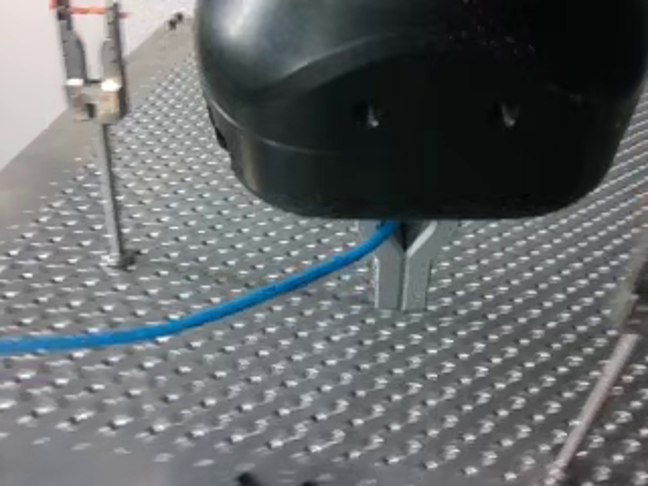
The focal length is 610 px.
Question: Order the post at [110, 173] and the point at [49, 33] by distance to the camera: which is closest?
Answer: The post at [110, 173].

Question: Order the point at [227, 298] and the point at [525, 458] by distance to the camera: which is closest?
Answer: The point at [525, 458].

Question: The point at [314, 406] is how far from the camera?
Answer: 33.6 centimetres.

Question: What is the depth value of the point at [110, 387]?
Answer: 33.8 centimetres.

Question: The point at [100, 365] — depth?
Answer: 35.0 centimetres.

